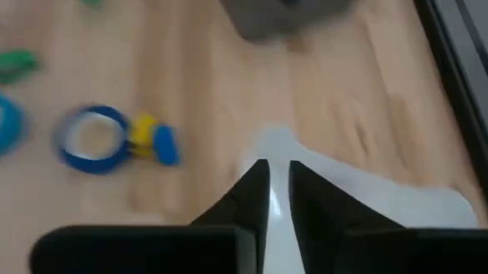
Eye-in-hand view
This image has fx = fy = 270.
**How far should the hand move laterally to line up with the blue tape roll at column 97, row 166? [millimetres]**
146 millimetres to the left

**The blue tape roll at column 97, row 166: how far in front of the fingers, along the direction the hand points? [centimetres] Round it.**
Approximately 11 centimetres

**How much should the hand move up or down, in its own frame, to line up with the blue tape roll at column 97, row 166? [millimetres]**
62 millimetres down

